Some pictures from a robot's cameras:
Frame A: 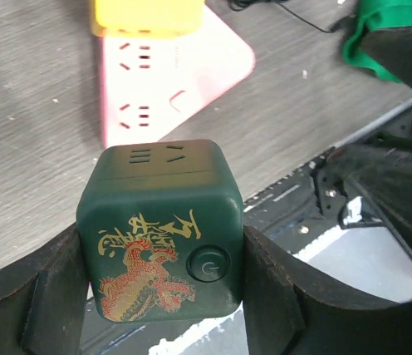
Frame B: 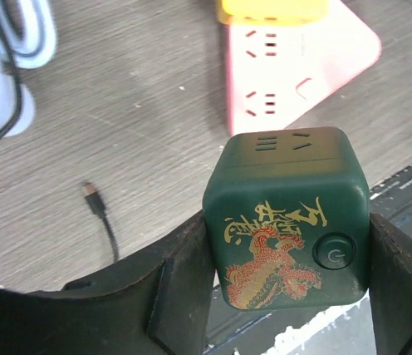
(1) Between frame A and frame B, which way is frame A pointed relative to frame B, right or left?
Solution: Right.
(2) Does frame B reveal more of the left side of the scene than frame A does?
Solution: Yes.
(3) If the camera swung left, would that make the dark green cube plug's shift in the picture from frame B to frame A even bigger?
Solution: No.
